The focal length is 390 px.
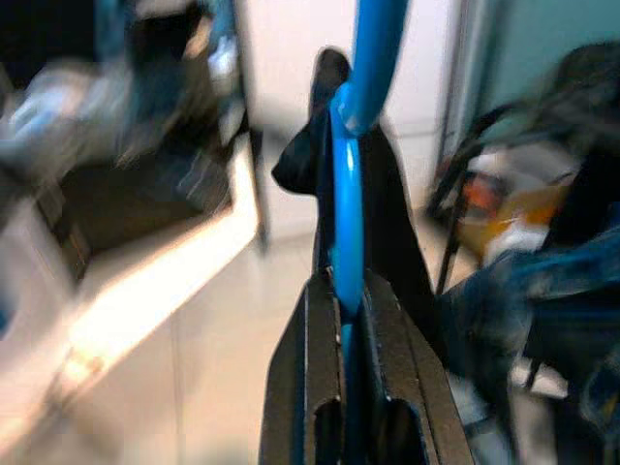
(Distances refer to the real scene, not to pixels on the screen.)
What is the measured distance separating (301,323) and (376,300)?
0.02 m

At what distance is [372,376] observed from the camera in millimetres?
69

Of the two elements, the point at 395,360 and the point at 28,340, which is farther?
the point at 28,340

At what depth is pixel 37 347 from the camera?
2.895ft

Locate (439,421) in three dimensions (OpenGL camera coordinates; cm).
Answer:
(2.1, -3.2, -6.3)

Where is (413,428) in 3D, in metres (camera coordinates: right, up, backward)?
(0.017, -0.034, -0.065)

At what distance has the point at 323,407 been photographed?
0.06 m

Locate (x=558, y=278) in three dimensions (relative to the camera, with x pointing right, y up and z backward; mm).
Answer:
(225, -47, -351)

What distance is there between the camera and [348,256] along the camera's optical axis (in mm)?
84

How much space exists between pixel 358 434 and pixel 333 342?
19 millimetres

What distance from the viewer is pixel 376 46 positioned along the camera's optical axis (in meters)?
0.07

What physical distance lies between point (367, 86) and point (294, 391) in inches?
2.28

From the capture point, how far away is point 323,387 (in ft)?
0.21

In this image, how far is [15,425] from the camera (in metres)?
0.84

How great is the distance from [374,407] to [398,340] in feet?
0.04

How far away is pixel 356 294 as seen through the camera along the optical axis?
0.273 feet

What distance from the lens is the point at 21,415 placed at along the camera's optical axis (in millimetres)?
828

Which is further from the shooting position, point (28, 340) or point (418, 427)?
point (28, 340)

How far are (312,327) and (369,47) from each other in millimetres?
53
